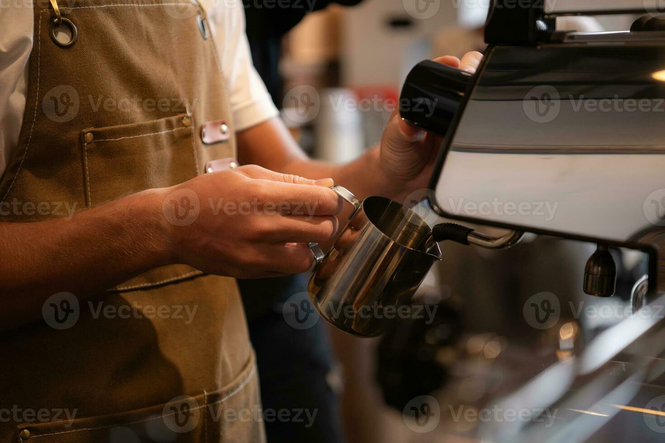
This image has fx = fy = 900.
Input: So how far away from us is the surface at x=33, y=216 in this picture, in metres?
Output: 0.726 m
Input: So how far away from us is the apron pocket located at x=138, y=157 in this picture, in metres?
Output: 0.758 m
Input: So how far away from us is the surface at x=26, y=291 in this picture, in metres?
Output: 0.691 m
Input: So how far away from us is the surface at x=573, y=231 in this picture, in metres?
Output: 0.601 m
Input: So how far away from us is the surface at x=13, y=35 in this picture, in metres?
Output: 0.681 m
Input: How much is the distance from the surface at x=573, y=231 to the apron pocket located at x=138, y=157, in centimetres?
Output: 36.4 cm
